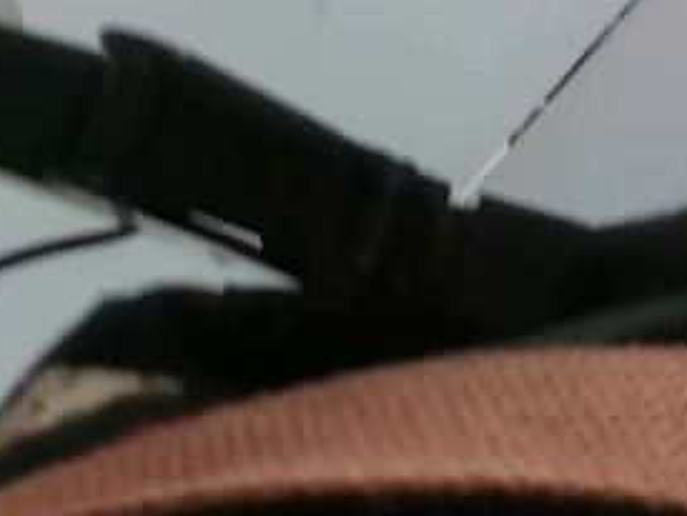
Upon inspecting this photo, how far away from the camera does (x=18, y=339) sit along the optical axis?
0.846m

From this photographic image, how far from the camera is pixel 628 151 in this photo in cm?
89.5

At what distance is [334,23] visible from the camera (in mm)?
875

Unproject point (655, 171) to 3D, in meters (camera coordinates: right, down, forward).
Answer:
(0.180, -0.050, 0.878)

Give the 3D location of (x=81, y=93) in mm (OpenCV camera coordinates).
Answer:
(-37, -23, 210)

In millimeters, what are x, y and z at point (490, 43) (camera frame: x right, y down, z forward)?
(89, -130, 920)

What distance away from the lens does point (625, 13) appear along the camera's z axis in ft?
3.084

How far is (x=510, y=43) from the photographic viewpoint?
3.034 feet

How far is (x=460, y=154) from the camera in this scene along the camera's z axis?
0.932 metres

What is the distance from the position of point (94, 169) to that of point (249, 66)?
66.1 cm

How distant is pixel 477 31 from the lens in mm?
914

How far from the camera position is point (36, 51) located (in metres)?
0.216

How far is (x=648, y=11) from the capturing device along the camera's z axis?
0.931 m
